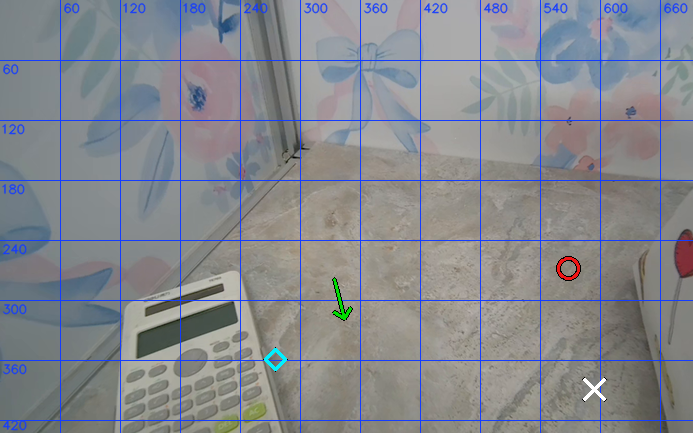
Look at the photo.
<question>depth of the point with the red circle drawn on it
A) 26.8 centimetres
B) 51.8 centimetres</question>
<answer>A</answer>
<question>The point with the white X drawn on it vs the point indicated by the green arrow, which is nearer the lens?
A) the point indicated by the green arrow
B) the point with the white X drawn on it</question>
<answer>B</answer>
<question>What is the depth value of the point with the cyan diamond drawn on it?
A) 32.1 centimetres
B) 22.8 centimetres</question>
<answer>B</answer>
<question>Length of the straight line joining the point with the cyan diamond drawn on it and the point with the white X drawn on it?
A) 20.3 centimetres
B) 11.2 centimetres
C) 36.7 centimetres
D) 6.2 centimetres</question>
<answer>A</answer>
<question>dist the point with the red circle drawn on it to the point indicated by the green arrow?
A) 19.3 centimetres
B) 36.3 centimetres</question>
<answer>A</answer>
